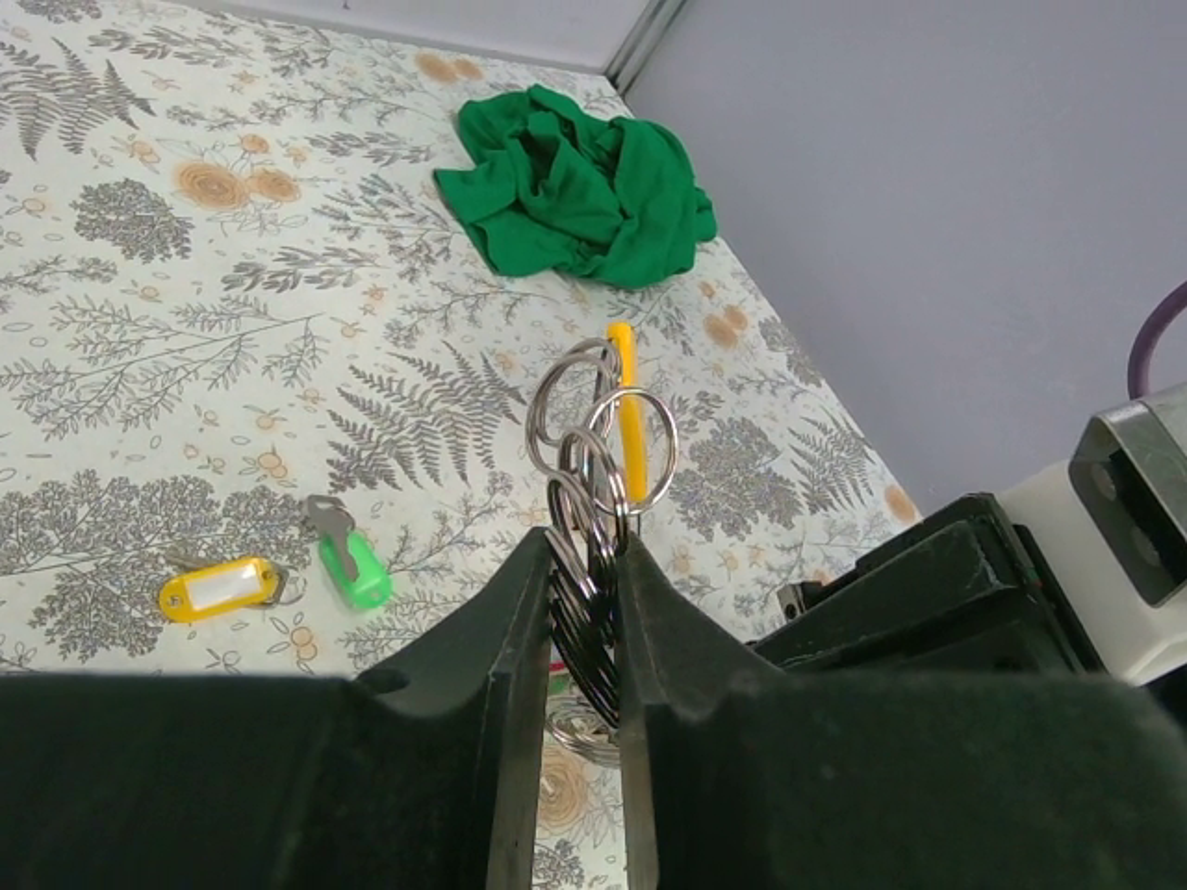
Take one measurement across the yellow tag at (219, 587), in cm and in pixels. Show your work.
Actual size ≈ 2.2 cm
Edge pixels: (213, 566), (226, 612)
Apparent size = √((226 − 213)² + (612 − 566)²) = 48 px
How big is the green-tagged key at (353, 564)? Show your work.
Actual size ≈ 6.9 cm
Edge pixels: (308, 497), (380, 605)
Apparent size = √((380 − 308)² + (605 − 497)²) = 130 px
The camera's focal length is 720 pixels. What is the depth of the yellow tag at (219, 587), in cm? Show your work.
Distance from the camera = focal length × actual size / apparent size = 720 × 2.2 / 48 = 33.0 cm
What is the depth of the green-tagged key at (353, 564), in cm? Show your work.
Distance from the camera = focal length × actual size / apparent size = 720 × 6.9 / 130 = 38.2 cm
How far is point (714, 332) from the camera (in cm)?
66.8
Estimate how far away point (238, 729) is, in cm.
3.3
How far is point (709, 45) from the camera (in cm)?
80.1
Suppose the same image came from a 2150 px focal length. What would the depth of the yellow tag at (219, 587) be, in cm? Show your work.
Distance from the camera = focal length × actual size / apparent size = 2150 × 2.2 / 48 = 98.5 cm
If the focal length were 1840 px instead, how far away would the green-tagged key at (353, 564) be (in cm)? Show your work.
Distance from the camera = focal length × actual size / apparent size = 1840 × 6.9 / 130 = 97.7 cm
